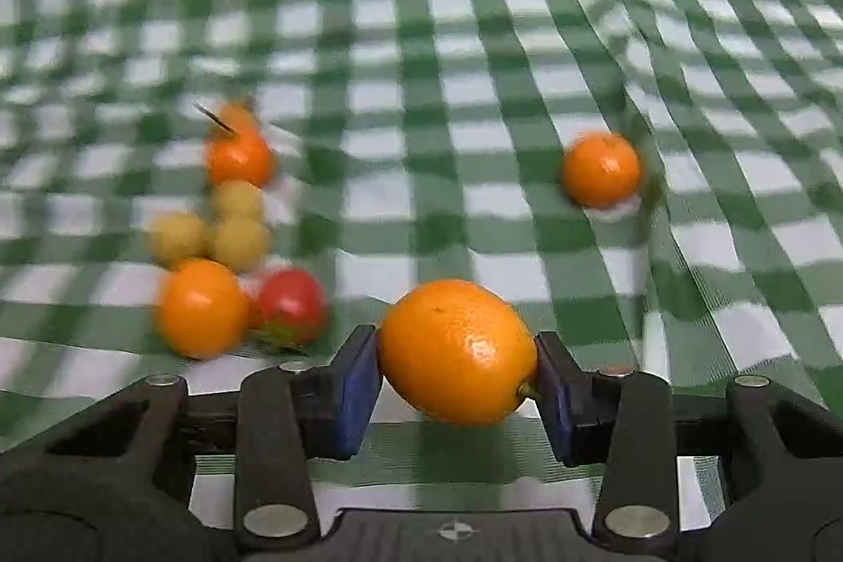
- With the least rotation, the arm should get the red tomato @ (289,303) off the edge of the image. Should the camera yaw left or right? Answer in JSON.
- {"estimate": "right"}
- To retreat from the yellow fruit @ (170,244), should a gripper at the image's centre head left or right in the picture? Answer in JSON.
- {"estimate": "right"}
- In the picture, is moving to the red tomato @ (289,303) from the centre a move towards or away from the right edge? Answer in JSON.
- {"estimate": "away from"}
